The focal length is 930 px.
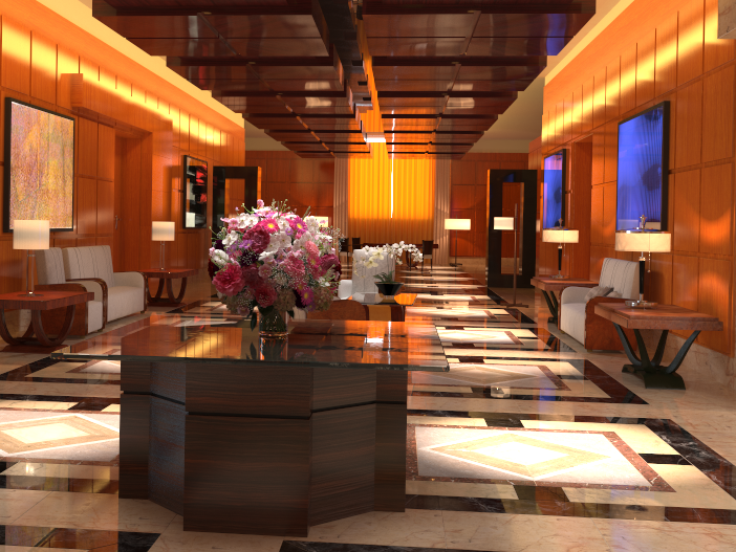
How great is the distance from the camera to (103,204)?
1304cm

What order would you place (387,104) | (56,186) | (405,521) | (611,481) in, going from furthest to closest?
(387,104)
(56,186)
(611,481)
(405,521)

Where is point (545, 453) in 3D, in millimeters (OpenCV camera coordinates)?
(1007, 1006, 5434)

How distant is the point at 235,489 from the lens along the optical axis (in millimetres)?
3845

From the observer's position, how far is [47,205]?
10.8 m

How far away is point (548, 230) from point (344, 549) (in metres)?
8.99

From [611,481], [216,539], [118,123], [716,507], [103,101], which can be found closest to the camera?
[216,539]

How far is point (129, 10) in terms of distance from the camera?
8817mm

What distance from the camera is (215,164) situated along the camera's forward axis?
20982mm

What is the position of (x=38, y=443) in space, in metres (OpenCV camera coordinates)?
(-1.88, 0.96, 5.24)

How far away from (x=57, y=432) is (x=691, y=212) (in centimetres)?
604

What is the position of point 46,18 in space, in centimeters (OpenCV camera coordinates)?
(-384, -308, 1076)

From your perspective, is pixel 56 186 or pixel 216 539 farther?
pixel 56 186

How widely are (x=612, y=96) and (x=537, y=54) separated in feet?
5.63

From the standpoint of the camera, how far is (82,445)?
523 cm

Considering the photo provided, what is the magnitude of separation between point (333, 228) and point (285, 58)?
19702 mm

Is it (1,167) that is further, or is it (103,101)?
(103,101)

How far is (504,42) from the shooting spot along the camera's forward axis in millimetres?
10060

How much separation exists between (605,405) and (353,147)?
17.7m

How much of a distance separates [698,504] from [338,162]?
2717 centimetres

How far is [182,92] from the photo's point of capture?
1774cm

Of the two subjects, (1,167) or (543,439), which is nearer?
(543,439)

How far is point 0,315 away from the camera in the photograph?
8.51m
